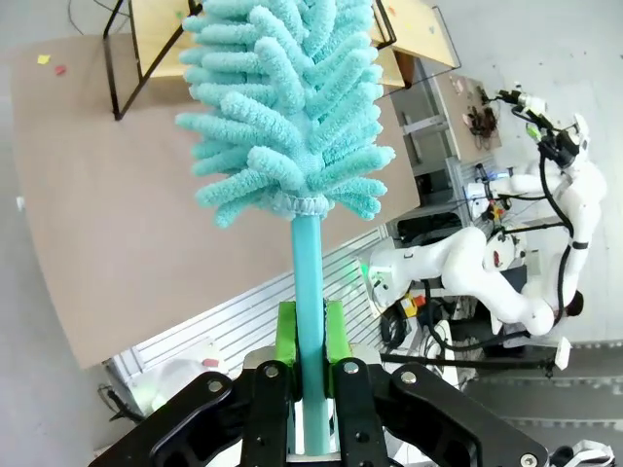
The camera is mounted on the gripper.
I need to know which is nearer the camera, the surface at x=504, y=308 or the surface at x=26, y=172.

surface at x=26, y=172

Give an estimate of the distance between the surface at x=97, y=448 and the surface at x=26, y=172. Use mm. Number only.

1233

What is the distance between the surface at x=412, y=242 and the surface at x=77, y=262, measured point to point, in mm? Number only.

2331

